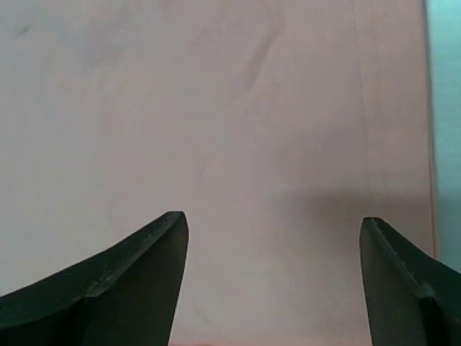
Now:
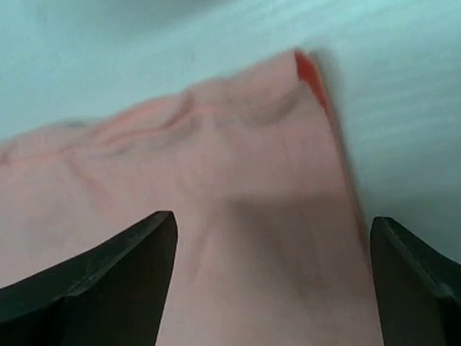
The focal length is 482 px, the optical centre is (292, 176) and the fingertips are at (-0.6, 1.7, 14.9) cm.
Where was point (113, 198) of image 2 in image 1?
[182, 0]
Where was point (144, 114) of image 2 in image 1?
out of view
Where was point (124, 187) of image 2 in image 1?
out of view
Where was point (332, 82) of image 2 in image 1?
out of view
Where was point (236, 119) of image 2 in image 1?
out of view
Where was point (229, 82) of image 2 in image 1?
out of view
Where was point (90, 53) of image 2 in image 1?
out of view
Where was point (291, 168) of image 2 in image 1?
out of view
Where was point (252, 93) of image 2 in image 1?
out of view
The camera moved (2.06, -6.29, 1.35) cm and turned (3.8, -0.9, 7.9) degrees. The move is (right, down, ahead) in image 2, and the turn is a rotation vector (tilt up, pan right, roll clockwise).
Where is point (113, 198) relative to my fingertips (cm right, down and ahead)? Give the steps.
Match in image 1: (182, 0)
Lens distortion: small
Corrected for the turn = (182, 0) rotated by (-3.8, 0.9, -7.9) degrees = (172, 52)
Parallax in y = 52 − 198 = -146 px
Pixels from centre = 52 − 176 = -124 px
Depth = (focal length × move down − pixels from centre × move ahead) ÷ parallax = (482 × (-6.29) − (-124) × 1.35) ÷ (-146) = (-3031.78 − (-167.4)) ÷ (-146) = -2864.38 ÷ (-146) = 19.6 cm
Right of the camera = (x − centre x) × depth ÷ focal length = (113 − 292) × 19.6 ÷ 482 = -7.3 cm
Down from the camera = (y − centre y) × depth ÷ focal length = (198 − 176) × 19.6 ÷ 482 = 0.9 cm
From the fingertips = (right, down, depth) − fingertips = (-7.3, 0.9, 19.6) − (-0.6, 1.7, 14.9) = (-6.7, -0.8, 4.7) cm
If I closed now, would that point be between the fingertips? no
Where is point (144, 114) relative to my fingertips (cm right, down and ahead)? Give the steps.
Match in image 1: out of view, so can't triangulate
Depth ≈ 17.6 cm
Right of the camera = (x − centre x) × depth ÷ focal length = (144 − 292) × 17.6 ÷ 482 = -5.4 cm
Down from the camera = (y − centre y) × depth ÷ focal length = (114 − 176) × 17.6 ÷ 482 = -2.3 cm
From the fingertips = (right, down, depth) − fingertips = (-5.4, -2.3, 17.6) − (-0.6, 1.7, 14.9) = (-4.8, -4.0, 2.7) cm
If I closed now, would that point be between the fingertips? no
